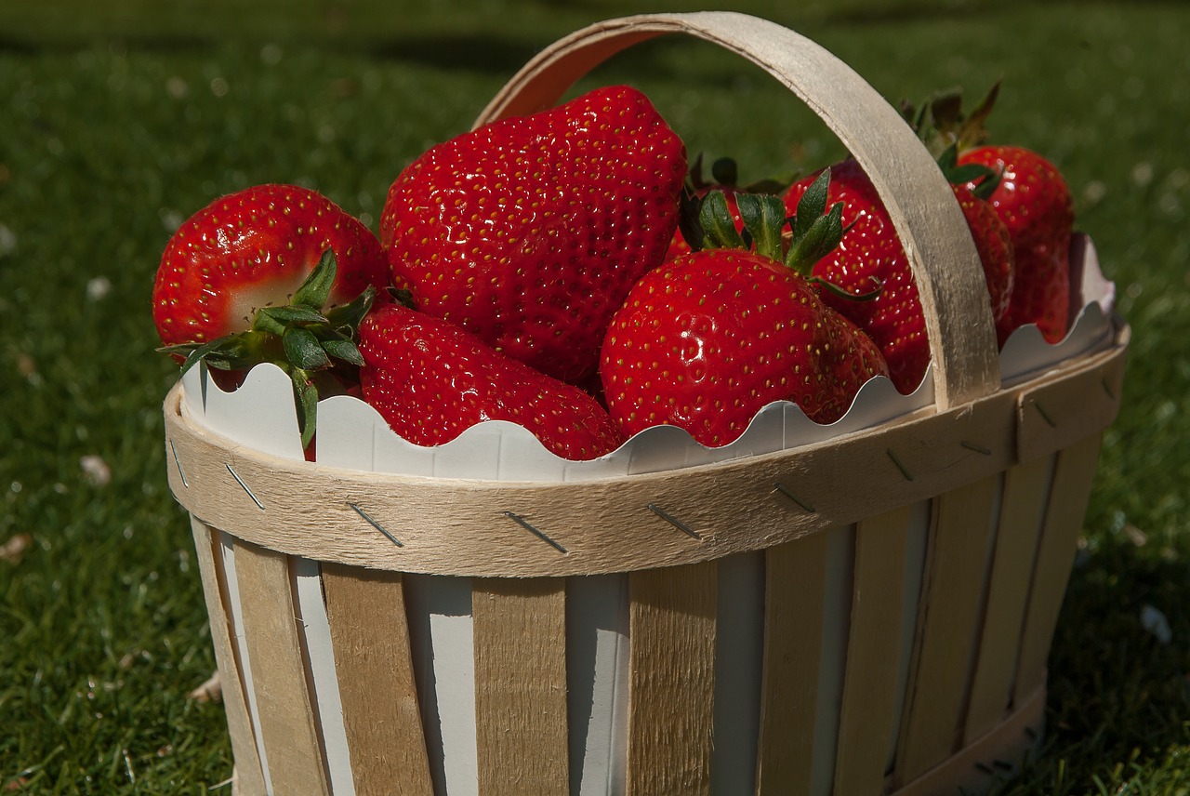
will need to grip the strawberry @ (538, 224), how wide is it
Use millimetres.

50 millimetres

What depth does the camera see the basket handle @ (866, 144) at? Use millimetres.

323 millimetres

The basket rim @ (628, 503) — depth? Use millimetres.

298 millimetres

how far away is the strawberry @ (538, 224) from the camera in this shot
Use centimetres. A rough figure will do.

34 centimetres

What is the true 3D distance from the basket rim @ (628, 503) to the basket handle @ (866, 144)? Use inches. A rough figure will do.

3 inches

